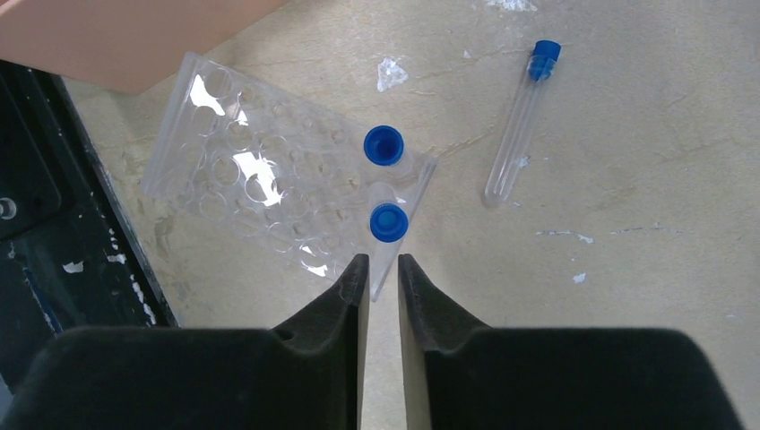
TCP to the loose blue-capped tube @ <514, 144> along tool axis: 8.1 cm
TCP to the black mounting rail @ <55, 225> along tool axis: 6.4 cm
the loose blue-capped tube @ <514, 144> left/right of gripper: right
